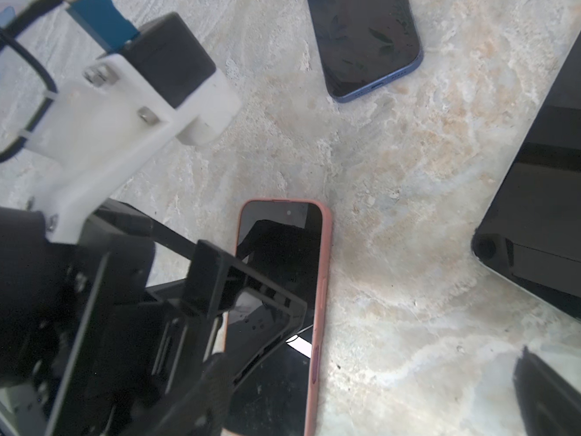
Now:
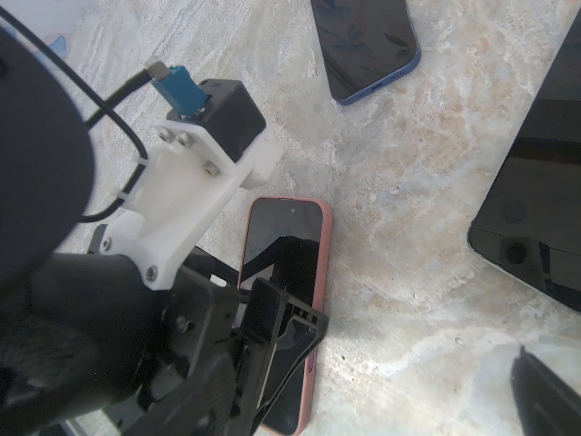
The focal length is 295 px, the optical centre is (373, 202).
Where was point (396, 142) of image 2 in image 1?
[396, 144]
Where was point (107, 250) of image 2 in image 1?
moved
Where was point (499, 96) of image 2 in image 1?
[503, 102]
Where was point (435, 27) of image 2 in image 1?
[438, 28]
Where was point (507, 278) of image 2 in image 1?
[509, 286]
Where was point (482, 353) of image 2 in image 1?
[484, 361]
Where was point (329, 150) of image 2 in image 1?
[324, 149]
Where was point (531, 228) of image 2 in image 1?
[536, 237]
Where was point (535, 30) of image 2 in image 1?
[540, 38]
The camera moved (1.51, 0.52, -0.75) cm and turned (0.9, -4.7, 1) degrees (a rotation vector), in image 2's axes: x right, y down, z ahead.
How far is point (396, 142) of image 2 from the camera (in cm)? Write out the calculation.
Same point in image 1: (396, 144)
Lens distortion: small
Corrected for the turn = (396, 144) rotated by (-0.9, 4.7, -1) degrees = (419, 148)
Parallax in x = 419 − 396 = 23 px
Pixels from centre = 419 − 373 = 46 px
Depth = (focal length × move right − pixels from centre × move ahead) ÷ parallax = (295 × 1.51 − 46 × (-0.75)) ÷ 23 = (445.45 − (-34.5)) ÷ 23 = 479.95 ÷ 23 = 20.9 cm
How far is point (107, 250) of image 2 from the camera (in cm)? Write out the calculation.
Same point in image 1: it moved, so can't triangulate
Depth by eye ≈ 13.6 cm
